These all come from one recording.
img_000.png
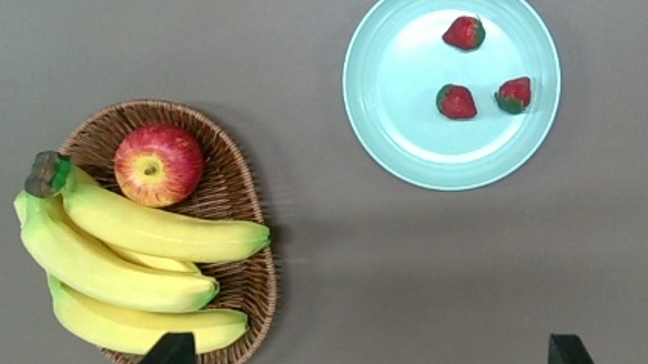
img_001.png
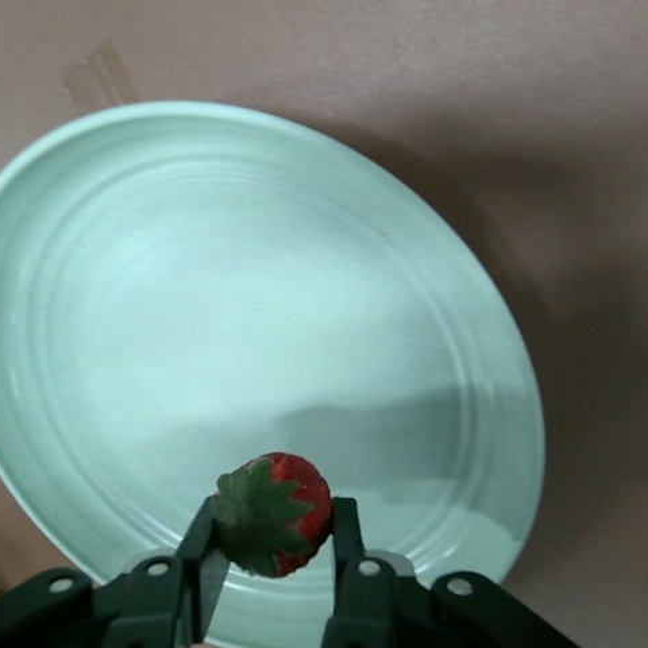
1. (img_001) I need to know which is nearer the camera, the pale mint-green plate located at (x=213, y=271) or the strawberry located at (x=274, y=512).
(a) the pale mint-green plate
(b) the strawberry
b
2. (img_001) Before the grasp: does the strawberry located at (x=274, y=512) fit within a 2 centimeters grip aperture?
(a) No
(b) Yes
a
